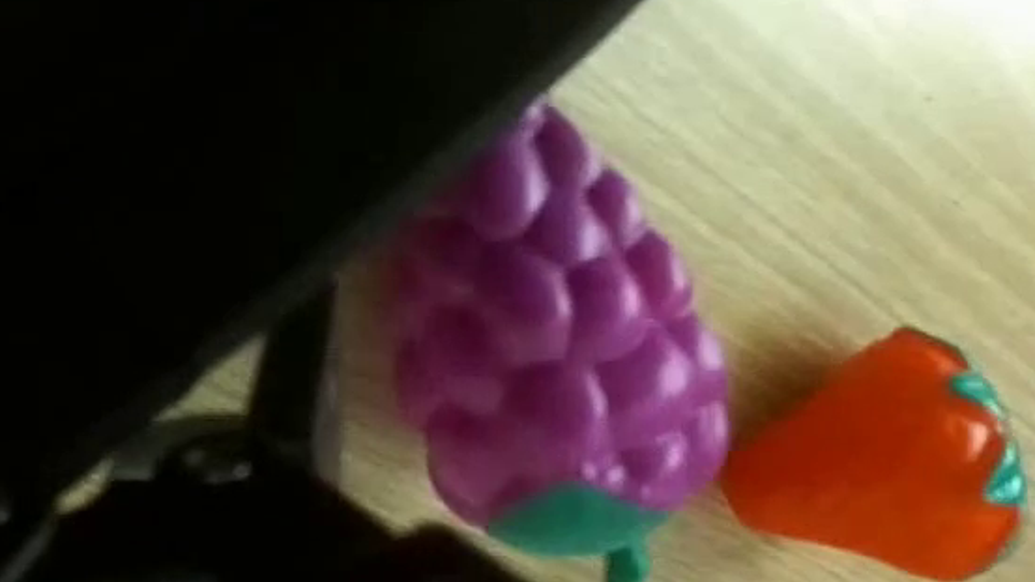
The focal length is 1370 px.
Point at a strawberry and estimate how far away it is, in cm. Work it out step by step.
Position in the image: (882, 468)
Edges: (816, 392), (965, 577)
Size in pixels = sqrt((965 - 816)^2 + (577 - 392)^2) = 238 px
Real size ≈ 4.0 cm
Depth = focal length * real size / size in pixels = 1370 * 4.0 / 238 = 23.0 cm
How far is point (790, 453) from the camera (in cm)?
24.9
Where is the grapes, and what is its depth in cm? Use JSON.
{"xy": [564, 337], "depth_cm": 18.2}
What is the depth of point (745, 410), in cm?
25.9
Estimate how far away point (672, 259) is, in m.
0.195
